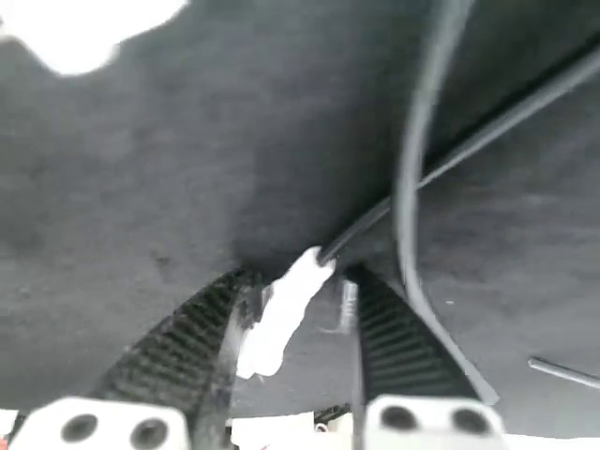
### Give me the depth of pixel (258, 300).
Roughly 122 millimetres

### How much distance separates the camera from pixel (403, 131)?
Roughly 78 millimetres

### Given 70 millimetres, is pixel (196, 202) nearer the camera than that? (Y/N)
N

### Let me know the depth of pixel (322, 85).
Roughly 70 millimetres

